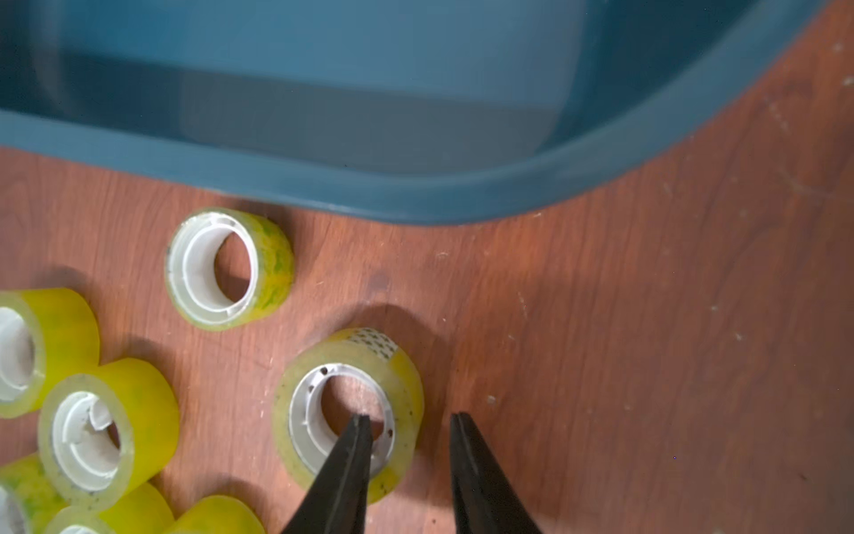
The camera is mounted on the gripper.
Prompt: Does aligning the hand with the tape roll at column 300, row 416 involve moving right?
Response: Nope

